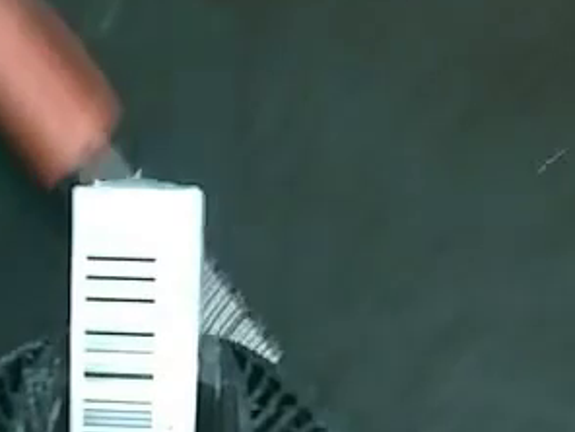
Operator: Where along the depth axis is the spot at column 309, row 125, counting from the camera? Don't use digits.
Robot: Nineteen centimetres.
Operator: distance from camera to the spot at column 84, row 127? Don't use digits.
Robot: Seventeen centimetres.
Operator: Checking: how far is the spot at column 214, row 125 from my camera right now? Don't use digits.
Robot: Eighteen centimetres.
Operator: What's the distance from my viewpoint to the spot at column 393, row 292? Don't use digits.
Robot: Nineteen centimetres.
